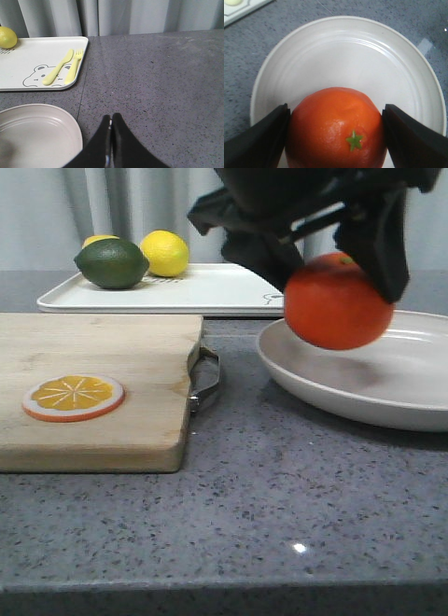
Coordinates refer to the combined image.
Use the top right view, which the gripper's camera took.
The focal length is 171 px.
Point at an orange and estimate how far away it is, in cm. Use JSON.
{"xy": [336, 128], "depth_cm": 8.8}
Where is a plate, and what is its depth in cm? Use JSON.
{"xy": [364, 59], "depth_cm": 22.0}
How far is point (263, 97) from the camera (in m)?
0.169
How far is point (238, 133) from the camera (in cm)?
16.6
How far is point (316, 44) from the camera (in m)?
0.204
